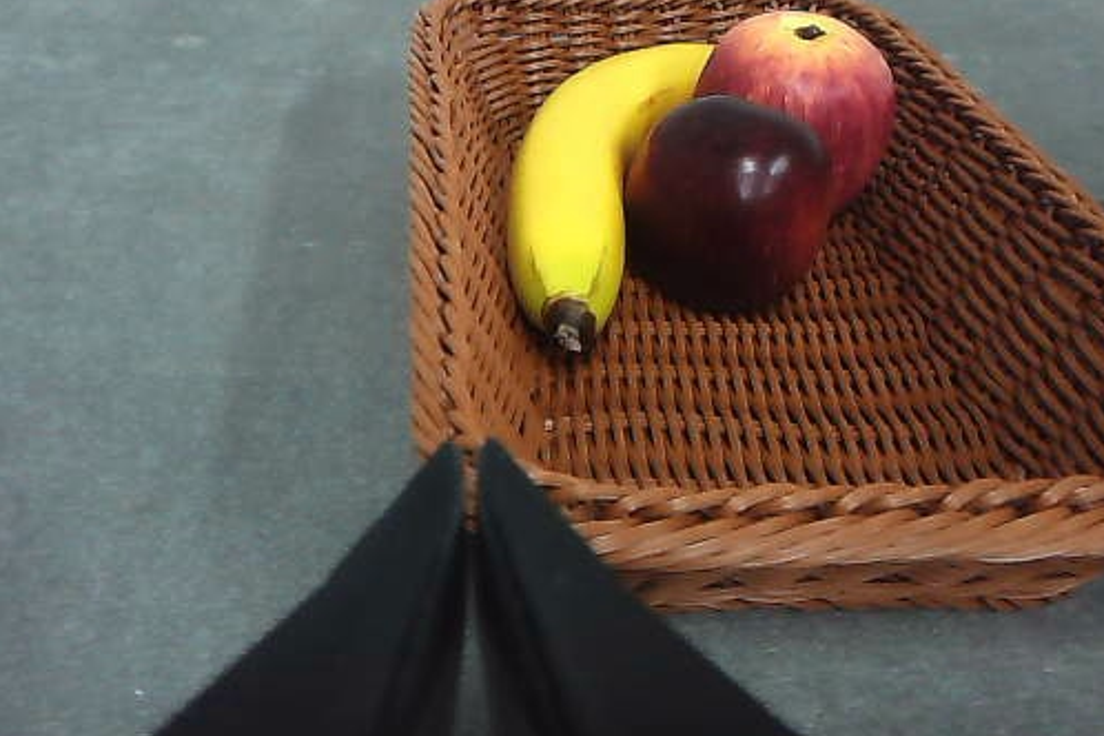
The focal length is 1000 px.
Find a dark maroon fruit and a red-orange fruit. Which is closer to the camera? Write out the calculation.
Dark maroon fruit: at (728, 198), depth ≈ 30.2 cm
Red-orange fruit: at (805, 72), depth ≈ 34.0 cm
Comparison: 30.2 < 34.0
Closer to the camera: dark maroon fruit
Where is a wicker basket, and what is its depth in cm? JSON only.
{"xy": [854, 528], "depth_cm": 19.1}
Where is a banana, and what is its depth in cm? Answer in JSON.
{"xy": [575, 185], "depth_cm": 31.6}
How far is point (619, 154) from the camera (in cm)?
34.5
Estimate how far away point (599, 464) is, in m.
0.272
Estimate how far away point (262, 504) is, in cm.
27.0
